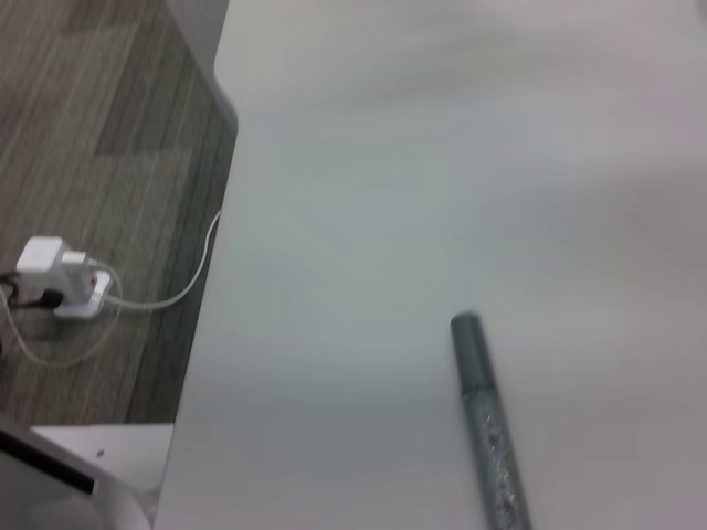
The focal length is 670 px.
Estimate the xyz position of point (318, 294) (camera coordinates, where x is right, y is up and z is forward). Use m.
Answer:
(-0.019, -0.012, 0.298)

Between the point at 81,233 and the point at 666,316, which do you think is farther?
the point at 81,233

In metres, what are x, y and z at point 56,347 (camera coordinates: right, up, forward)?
(-0.561, -0.149, 1.246)

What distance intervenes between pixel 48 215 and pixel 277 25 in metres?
1.193

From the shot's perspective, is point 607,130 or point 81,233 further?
point 81,233

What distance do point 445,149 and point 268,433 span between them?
16.1cm

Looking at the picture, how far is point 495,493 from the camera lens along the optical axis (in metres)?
0.226

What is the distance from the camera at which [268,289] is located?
0.997 ft

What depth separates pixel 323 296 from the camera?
29.6cm

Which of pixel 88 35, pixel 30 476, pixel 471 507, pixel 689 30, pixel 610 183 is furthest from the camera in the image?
pixel 88 35

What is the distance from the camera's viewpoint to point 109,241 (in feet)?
4.465

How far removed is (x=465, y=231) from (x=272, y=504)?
141 millimetres

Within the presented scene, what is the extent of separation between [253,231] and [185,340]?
0.923m

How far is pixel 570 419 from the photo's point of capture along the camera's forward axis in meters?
0.247

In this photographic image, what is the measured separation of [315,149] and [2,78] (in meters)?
1.709

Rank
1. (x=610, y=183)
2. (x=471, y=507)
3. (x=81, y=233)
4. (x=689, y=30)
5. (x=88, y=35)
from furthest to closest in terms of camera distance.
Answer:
(x=88, y=35), (x=81, y=233), (x=689, y=30), (x=610, y=183), (x=471, y=507)

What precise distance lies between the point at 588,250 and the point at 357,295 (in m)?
0.100

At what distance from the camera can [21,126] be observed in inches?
63.77

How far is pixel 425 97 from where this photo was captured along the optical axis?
35.5cm

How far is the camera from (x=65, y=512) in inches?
22.99

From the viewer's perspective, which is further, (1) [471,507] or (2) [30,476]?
(2) [30,476]

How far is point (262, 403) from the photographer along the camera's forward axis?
0.273m

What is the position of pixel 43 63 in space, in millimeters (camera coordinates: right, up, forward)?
(-821, 526, 1748)
